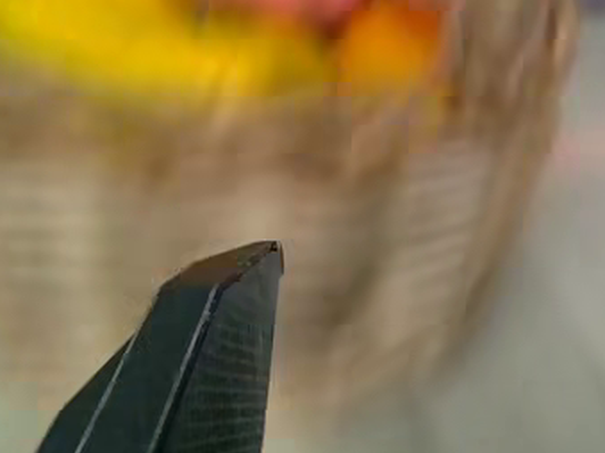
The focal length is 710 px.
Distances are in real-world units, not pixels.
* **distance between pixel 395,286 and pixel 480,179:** 3.2 centimeters
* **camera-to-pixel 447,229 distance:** 15.2 centimeters
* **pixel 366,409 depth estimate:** 19.5 centimeters
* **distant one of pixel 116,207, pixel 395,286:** Pixel 395,286
